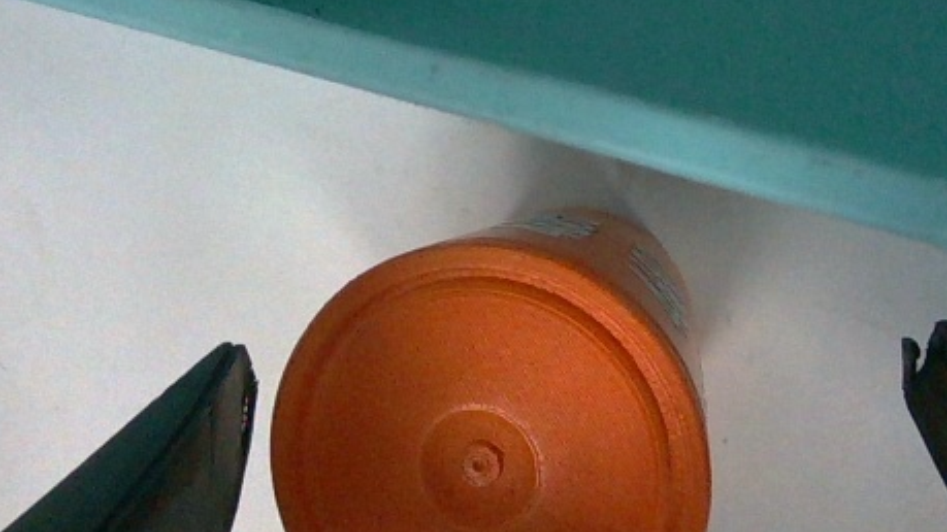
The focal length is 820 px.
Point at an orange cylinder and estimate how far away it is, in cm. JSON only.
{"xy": [492, 454], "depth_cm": 8.5}
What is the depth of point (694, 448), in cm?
8.0
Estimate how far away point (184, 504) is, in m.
0.082
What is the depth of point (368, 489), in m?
0.088
